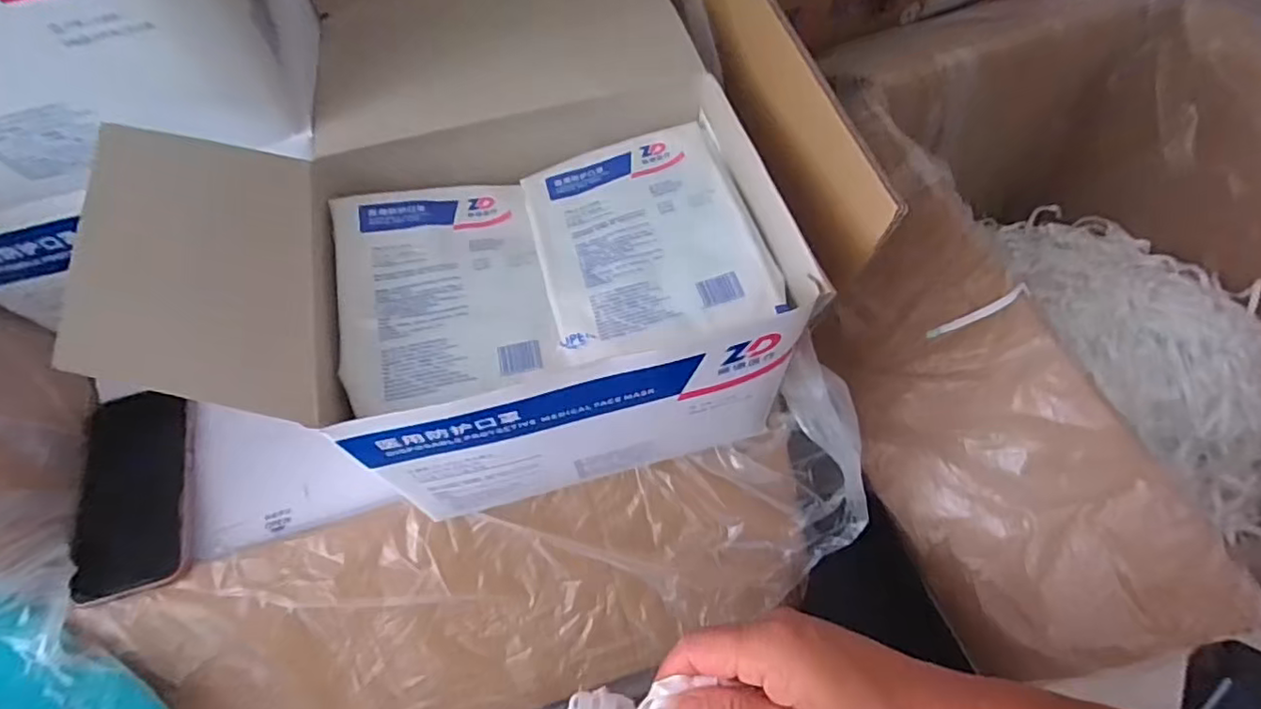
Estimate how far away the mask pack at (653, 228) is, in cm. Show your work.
Opposite edges: (543, 280), (756, 227)
Real span ≈ 13.8 cm
Apparent span = √((756 - 543)² + (280 - 227)²) = 219 px
Focal length ≈ 610 px
Depth = focal length × real span / apparent span = 610 × 13.8 / 219 = 38.4 cm
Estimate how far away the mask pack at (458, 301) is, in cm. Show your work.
Opposite edges: (443, 187), (443, 402)
Real span ≈ 13.2 cm
Apparent span = 402 - 187 = 215 px
Depth = focal length × real span / apparent span = 610 × 13.2 / 215 = 37.5 cm
